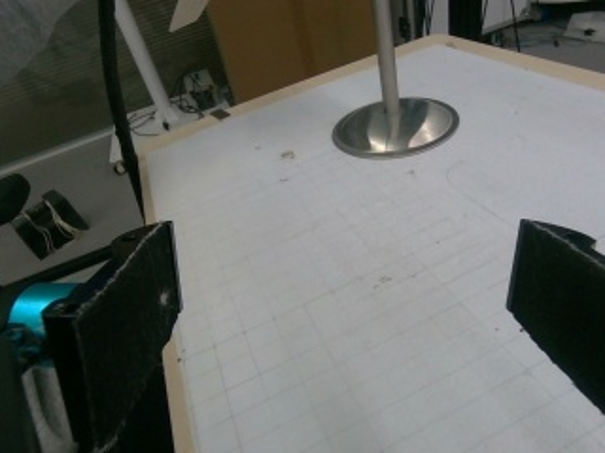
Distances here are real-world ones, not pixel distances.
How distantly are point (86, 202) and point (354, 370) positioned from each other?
6.932 feet

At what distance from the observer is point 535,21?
8.831ft

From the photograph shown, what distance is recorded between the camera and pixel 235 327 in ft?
0.998

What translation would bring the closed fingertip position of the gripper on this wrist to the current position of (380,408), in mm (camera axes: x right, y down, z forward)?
(36, 97, 121)

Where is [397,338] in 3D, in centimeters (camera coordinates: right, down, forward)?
(6.2, 7.3, 26.7)

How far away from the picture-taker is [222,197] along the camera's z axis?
0.456 m

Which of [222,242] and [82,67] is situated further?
[82,67]

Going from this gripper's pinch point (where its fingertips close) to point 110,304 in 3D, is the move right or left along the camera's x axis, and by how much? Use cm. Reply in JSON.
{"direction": "left", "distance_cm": 4.0}

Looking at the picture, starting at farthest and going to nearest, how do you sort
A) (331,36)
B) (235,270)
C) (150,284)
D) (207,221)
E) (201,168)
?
(331,36)
(201,168)
(207,221)
(235,270)
(150,284)

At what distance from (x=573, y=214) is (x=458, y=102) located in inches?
9.63

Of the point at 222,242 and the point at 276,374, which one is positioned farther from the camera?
the point at 222,242

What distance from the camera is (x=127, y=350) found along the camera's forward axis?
2.85 inches

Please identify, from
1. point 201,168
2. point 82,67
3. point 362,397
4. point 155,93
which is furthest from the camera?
point 82,67

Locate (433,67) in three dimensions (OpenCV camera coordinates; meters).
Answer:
(0.201, -0.245, 0.629)

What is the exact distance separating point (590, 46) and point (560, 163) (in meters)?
2.500

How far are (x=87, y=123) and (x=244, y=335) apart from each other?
9.058 ft

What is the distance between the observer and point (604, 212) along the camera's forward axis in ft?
1.033

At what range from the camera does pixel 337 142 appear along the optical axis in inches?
19.29

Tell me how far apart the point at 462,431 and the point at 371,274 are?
0.128 meters

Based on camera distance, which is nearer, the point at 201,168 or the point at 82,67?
the point at 201,168

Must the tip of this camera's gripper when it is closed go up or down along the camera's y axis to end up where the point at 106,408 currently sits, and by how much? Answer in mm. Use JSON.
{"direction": "down", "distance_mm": 23}

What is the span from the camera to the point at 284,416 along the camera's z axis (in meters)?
0.242

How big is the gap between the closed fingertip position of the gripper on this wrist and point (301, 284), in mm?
216

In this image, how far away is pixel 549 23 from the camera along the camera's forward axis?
266.3cm

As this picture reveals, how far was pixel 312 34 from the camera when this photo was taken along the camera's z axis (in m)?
1.923

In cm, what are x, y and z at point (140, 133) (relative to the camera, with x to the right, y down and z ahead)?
(-86.8, -50.2, 219.5)

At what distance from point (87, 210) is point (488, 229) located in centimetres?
201.9
